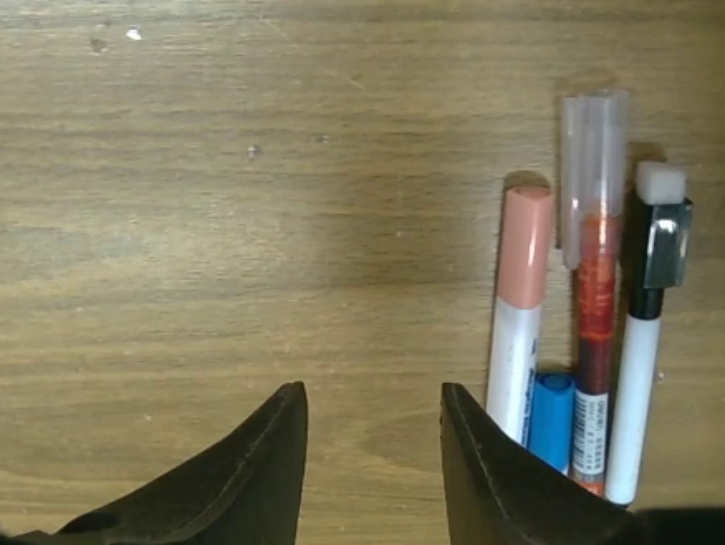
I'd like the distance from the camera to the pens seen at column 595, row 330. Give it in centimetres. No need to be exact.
approx. 17 cm

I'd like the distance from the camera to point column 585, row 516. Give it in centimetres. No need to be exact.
approx. 7 cm

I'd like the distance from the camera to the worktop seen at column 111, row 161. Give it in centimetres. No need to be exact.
approx. 17 cm

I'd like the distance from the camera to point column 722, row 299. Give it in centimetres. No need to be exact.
approx. 18 cm

